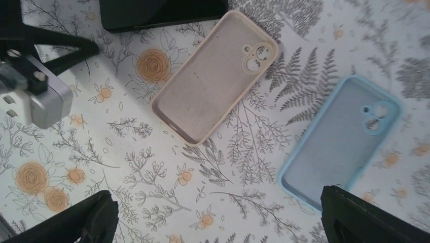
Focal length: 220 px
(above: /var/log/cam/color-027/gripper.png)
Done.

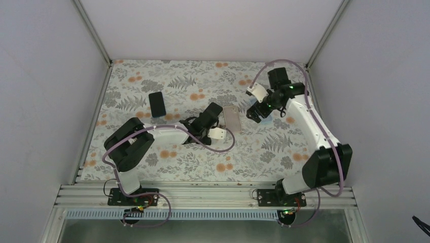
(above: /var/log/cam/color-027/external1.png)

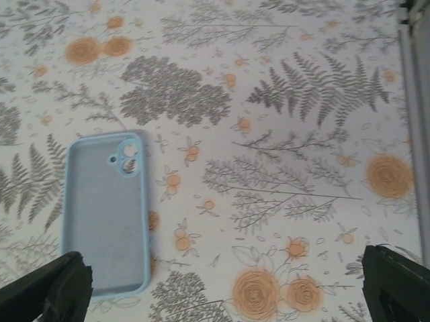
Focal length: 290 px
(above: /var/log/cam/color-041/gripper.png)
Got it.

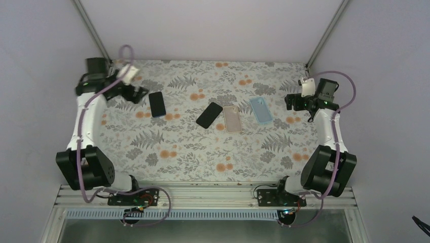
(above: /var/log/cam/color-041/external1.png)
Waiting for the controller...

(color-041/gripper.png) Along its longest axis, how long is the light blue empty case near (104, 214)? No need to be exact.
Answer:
Roughly 15 cm.
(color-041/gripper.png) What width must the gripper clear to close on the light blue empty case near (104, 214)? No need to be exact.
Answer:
8 cm
